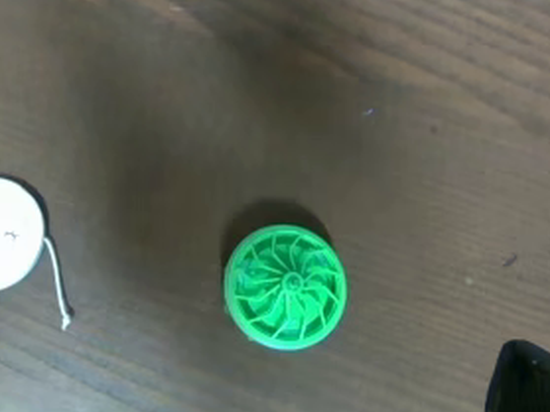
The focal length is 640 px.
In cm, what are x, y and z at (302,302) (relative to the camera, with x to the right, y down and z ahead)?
(1.0, 3.9, 27.4)

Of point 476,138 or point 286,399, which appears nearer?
point 286,399

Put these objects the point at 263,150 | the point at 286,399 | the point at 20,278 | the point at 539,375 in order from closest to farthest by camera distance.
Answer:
the point at 539,375, the point at 20,278, the point at 286,399, the point at 263,150

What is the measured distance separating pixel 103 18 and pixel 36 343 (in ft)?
0.527

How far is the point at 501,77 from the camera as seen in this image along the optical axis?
1.136 ft

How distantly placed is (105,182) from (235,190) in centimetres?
6.2

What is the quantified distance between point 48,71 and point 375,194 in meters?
0.170

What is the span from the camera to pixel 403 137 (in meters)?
0.329

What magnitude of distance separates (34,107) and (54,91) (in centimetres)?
1.2

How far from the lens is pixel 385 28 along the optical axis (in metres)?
0.339

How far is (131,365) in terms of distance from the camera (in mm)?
281

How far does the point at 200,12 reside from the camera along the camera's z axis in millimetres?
320

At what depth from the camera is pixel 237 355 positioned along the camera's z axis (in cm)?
29.1

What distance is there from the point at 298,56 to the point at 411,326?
0.459 ft

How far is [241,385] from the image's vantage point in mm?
289

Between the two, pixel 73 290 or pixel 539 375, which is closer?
pixel 539 375

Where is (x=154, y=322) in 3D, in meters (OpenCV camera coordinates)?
(-0.054, 0.052, 0.287)

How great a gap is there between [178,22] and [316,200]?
113 mm

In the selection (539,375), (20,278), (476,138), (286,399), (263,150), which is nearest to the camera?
(539,375)

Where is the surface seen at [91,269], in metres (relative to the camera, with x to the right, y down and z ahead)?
(-0.083, 0.029, 0.285)

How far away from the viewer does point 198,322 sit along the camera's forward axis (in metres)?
0.291

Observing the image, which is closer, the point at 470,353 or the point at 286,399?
the point at 286,399

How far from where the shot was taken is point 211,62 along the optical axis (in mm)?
317
